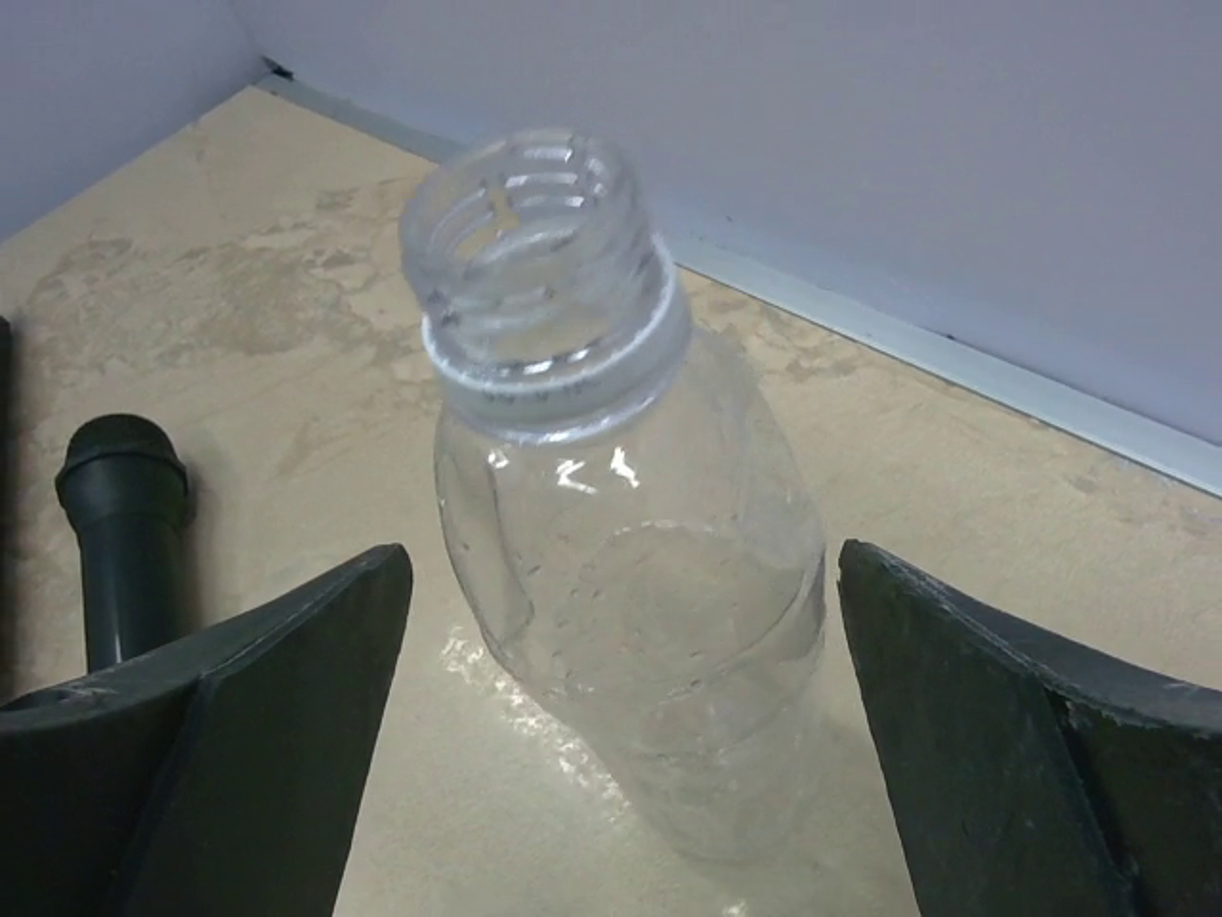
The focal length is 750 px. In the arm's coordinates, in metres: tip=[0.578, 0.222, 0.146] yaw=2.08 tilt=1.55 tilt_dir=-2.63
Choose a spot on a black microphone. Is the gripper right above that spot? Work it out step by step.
Black microphone: at (121, 482)
Spot straight below the gripper: (694, 756)
Error right in the picture ≈ -0.229 m
Error up in the picture ≈ 0.111 m
Picture right, in the arm's axes = (cos(yaw), sin(yaw)) = (cos(2.08), sin(2.08)) = (-0.487, 0.873)
Picture up, in the arm's axes = (-sin(yaw), cos(yaw)) = (-0.873, -0.487)
Move = error right × picture right + error up × picture up = -0.229 × (-0.487, 0.873) + 0.111 × (-0.873, -0.487) = (0.015, -0.254) m
New position = tip + move = (0.578, 0.222) + (0.015, -0.254) = (0.593, -0.032) m
Distance to move = √(0.015² + (-0.254)²) = 0.254 m
Lined up (within 0.02 m)? 0.254 ≥ 0.02, so no
